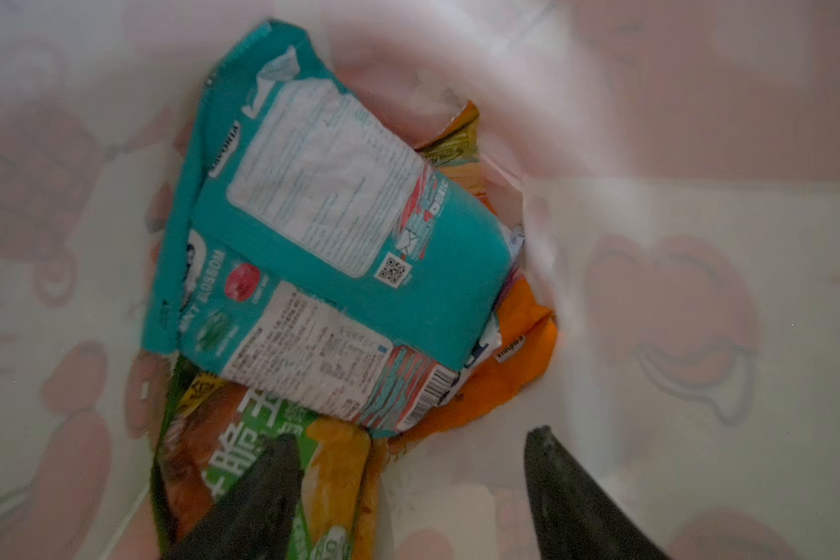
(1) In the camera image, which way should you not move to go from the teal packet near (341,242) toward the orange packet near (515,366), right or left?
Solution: Left.
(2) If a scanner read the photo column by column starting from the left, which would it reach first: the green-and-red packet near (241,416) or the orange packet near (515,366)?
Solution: The green-and-red packet.
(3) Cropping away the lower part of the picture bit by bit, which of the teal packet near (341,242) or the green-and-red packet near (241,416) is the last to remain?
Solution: The teal packet.
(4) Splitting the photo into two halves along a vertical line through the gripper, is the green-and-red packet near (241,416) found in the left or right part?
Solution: Left.
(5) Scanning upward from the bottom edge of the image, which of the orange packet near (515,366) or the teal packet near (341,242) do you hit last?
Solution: The teal packet.
